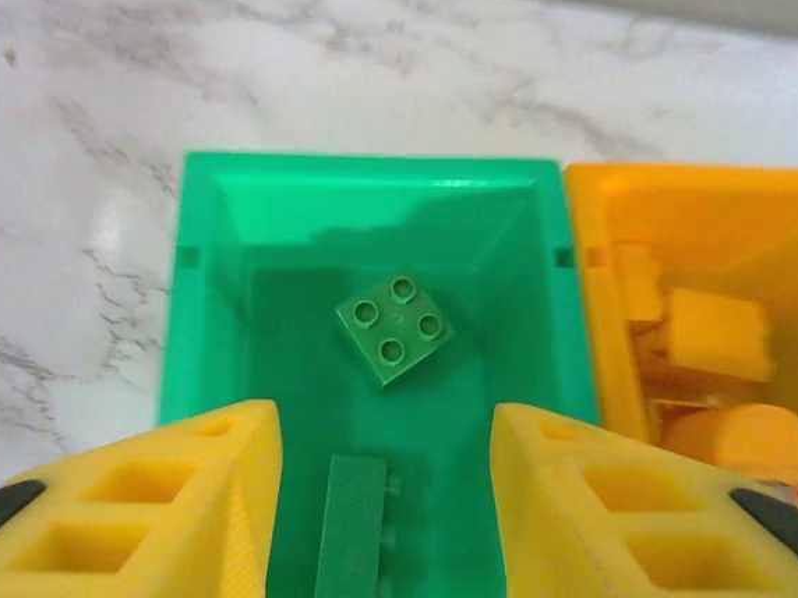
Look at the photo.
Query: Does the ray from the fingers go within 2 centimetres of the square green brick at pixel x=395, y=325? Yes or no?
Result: no
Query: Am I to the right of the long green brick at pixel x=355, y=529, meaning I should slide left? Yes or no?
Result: yes
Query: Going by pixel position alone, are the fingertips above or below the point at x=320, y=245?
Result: below
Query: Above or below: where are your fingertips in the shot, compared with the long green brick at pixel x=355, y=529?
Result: above
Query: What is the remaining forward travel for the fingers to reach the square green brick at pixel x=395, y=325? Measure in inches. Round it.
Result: approximately 3 inches
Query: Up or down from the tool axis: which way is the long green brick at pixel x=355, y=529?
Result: down
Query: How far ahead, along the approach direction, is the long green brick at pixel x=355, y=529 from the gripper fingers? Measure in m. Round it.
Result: approximately 0.04 metres
